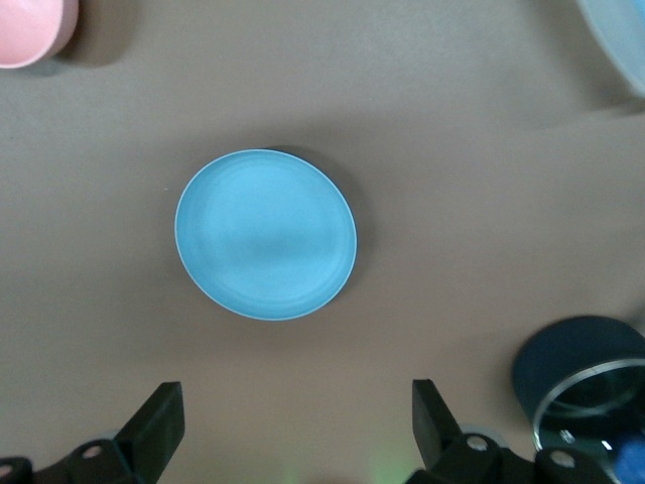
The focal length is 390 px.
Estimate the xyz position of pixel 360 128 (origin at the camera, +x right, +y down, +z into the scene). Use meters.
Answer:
(0.035, -0.116, 0.393)

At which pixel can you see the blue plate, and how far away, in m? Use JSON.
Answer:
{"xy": [265, 233], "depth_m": 0.445}

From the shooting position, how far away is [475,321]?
46.4 centimetres

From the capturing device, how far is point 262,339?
1.648 feet

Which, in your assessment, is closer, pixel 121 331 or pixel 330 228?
pixel 330 228

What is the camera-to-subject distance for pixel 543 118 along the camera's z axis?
37.4cm

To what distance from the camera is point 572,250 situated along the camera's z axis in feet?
1.38

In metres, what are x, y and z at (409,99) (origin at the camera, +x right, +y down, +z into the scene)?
(0.082, -0.140, 0.378)

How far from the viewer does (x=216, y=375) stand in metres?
0.53

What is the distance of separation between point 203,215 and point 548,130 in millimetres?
369

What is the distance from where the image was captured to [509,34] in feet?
1.15

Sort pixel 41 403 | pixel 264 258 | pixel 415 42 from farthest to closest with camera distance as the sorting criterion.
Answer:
pixel 41 403, pixel 264 258, pixel 415 42

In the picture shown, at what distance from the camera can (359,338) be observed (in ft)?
1.60

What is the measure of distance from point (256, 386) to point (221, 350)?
0.237ft

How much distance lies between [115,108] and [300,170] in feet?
0.68

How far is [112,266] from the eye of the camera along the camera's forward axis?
481 mm

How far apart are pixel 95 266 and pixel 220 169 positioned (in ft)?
0.71

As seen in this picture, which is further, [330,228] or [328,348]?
[328,348]
